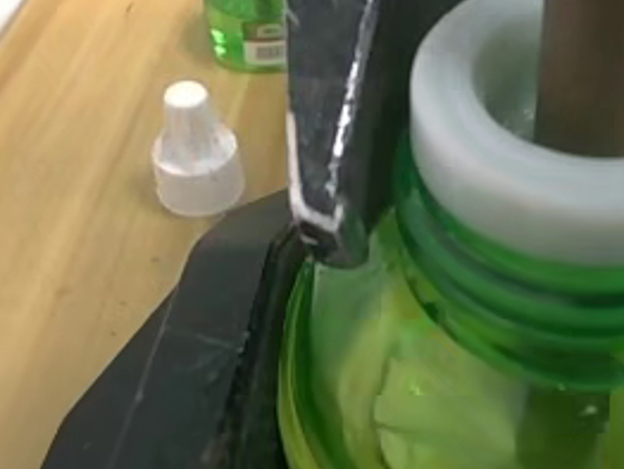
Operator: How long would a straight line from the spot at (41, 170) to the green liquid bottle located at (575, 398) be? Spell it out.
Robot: twenty-seven centimetres
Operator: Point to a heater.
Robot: can't see any heater
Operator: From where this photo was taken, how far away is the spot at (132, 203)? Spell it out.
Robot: twenty-nine centimetres
